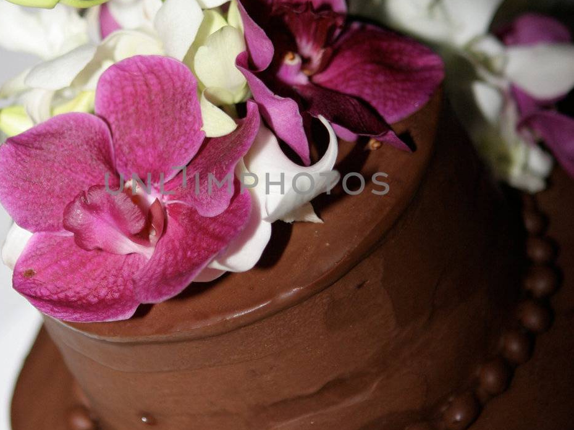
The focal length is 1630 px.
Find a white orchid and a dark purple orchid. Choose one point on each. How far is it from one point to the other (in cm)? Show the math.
White orchid: pixel (84, 42), depth ≈ 46.1 cm
Dark purple orchid: pixel (133, 217), depth ≈ 42.2 cm
Offset in the image plane ≈ 5.1 cm
Depth offset = 46.1 - 42.2 = 3.9 cm
Distance = √(offset in the image plane² + depth offset²) = √(5.1² + 3.9²) = 6.4 cm
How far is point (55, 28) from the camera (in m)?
0.463
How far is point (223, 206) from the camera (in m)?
0.410
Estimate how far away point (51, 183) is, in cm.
43.1
